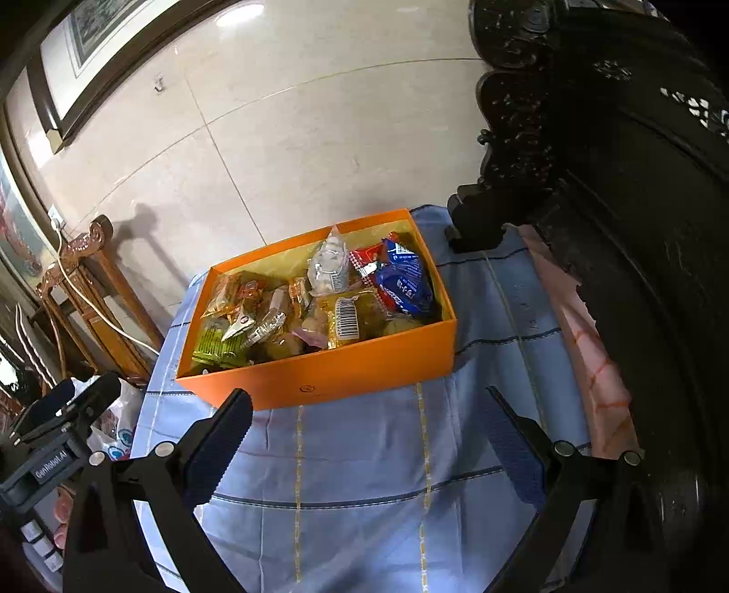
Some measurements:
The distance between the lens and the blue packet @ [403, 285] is 30.8 centimeters.
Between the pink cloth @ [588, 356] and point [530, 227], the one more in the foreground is the pink cloth @ [588, 356].
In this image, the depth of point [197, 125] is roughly 35.5 centimeters.
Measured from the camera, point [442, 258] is 46.5 centimeters away.
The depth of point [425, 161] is 43.7 centimeters.
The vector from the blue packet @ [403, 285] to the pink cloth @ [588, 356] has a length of 27.9 centimeters.
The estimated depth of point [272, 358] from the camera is 35.5 centimeters.
